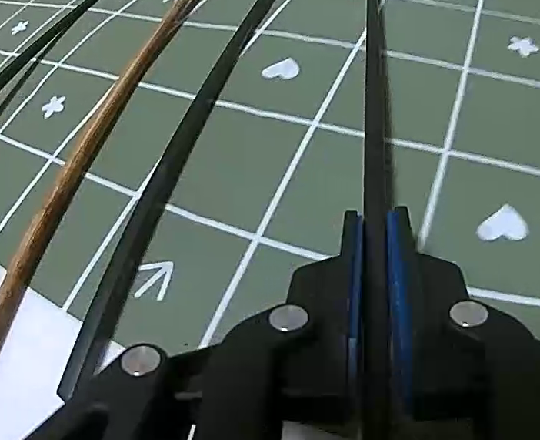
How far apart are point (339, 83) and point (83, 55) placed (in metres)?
0.136

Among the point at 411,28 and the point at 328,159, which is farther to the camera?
the point at 411,28

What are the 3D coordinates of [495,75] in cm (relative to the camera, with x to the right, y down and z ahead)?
(9.2, -5.7, 17.2)

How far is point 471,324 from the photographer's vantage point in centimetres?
7.7

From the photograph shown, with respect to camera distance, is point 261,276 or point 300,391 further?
point 261,276

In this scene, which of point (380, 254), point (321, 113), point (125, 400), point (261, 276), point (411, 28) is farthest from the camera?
point (411, 28)

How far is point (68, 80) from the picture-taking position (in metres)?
0.213

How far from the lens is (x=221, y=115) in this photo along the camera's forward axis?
180mm

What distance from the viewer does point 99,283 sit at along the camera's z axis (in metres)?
0.147

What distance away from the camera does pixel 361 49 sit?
7.53 inches

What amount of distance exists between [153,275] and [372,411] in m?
0.078

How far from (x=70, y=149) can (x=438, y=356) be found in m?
0.162

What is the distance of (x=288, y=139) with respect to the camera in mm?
168

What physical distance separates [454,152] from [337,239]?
0.171 feet

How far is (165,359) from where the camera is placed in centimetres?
8.0

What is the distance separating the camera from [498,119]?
0.158m

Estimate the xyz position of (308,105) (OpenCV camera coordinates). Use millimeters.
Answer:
(14, -43, 176)

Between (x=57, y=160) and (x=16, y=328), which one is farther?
(x=57, y=160)

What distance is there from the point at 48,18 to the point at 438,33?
23.4 cm

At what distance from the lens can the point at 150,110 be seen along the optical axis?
18.9 cm

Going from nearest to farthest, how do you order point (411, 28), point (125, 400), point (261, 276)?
point (125, 400)
point (261, 276)
point (411, 28)

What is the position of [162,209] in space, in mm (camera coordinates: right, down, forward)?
(-37, -3, 160)

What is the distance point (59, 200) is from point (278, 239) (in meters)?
0.086
